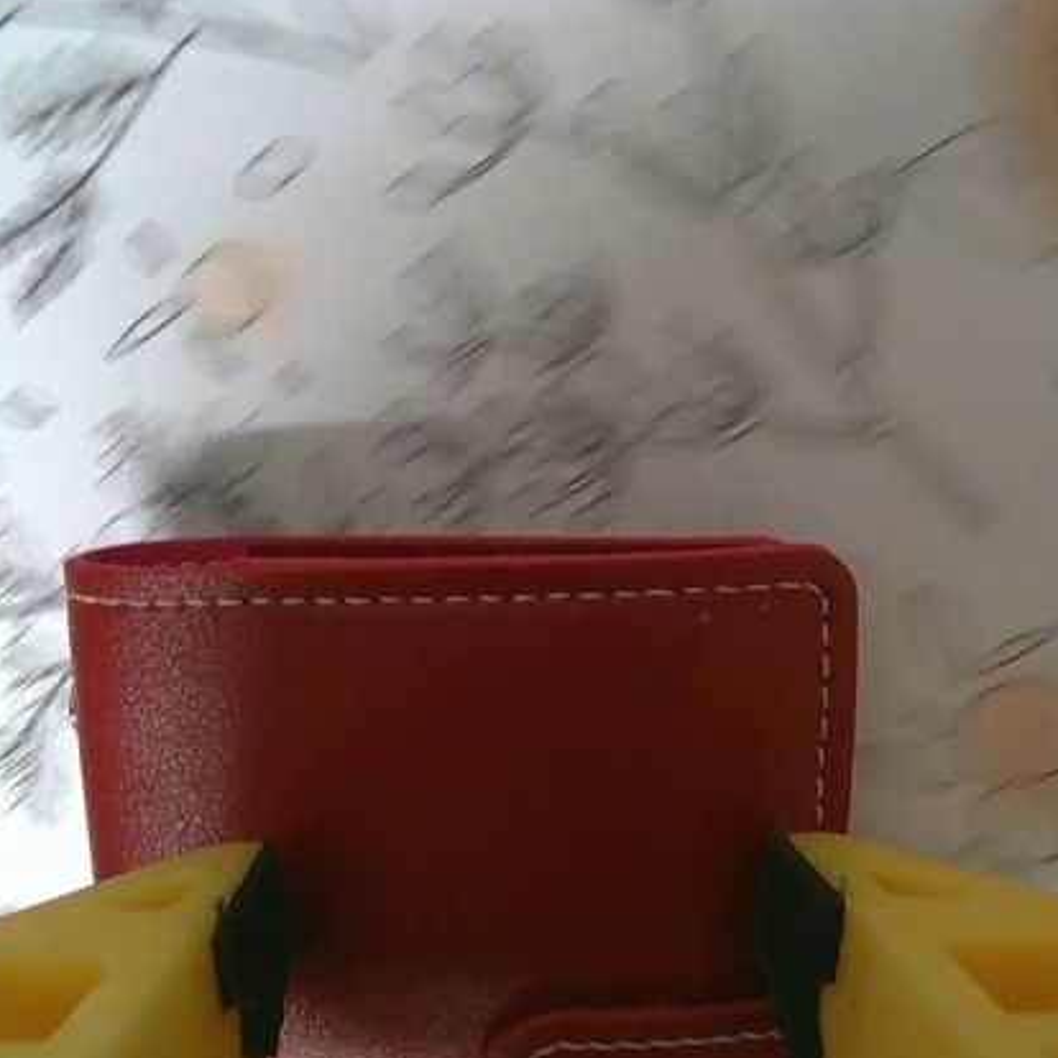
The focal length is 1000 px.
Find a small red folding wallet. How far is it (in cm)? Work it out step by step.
Position in the image: (522, 760)
Opposite edges: (90, 826), (844, 826)
Size in the image = 844 − 90 = 754 px
Real size ≈ 7.4 cm
Depth = focal length × real size ÷ size in the image = 1000 × 7.4 ÷ 754 = 9.8 cm
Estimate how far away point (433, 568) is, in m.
0.09
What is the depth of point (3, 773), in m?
0.12
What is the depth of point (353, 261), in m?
0.10
